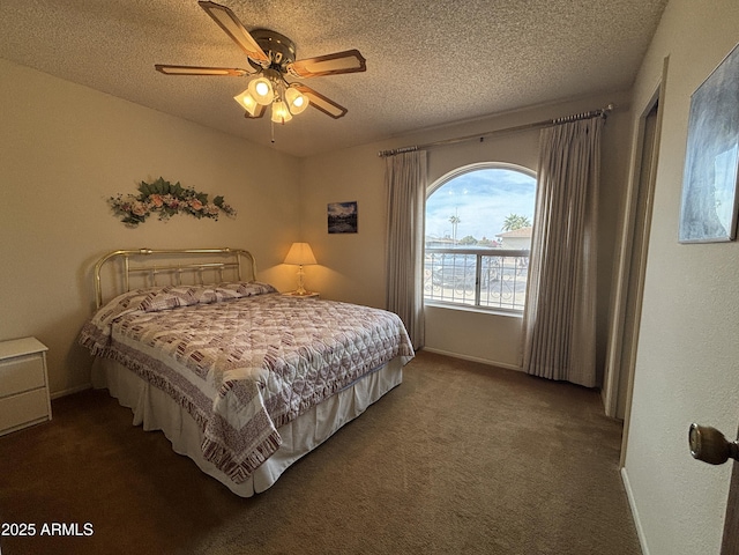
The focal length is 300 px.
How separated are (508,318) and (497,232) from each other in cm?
93

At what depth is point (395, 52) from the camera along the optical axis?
2.12m

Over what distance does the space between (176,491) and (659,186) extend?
117 inches

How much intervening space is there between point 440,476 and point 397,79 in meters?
2.85

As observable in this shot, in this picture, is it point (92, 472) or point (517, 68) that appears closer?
point (92, 472)

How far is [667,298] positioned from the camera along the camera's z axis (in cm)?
130

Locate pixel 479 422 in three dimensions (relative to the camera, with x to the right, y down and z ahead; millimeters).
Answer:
(833, 1095, 2299)

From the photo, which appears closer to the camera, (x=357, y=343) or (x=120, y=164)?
(x=357, y=343)

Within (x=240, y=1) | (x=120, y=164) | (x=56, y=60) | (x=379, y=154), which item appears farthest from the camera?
(x=379, y=154)

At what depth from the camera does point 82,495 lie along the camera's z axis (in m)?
1.59

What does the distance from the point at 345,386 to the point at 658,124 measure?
2352 millimetres

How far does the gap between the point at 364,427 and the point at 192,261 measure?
8.59 feet

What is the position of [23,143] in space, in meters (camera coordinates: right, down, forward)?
(-2.66, -1.03, 2.34)

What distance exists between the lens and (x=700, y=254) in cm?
102

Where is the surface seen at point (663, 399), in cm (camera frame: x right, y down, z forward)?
(122, 50, 126)

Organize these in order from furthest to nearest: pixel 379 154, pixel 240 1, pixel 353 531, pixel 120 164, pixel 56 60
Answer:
pixel 379 154 → pixel 120 164 → pixel 56 60 → pixel 240 1 → pixel 353 531

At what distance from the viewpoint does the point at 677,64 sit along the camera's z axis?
1.38 metres

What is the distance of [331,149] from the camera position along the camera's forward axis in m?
4.28

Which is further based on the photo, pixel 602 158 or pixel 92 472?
pixel 602 158

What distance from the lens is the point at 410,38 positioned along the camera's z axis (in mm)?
1968

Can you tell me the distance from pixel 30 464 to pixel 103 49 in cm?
270

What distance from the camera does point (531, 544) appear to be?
1367 mm

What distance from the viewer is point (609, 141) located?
8.75ft
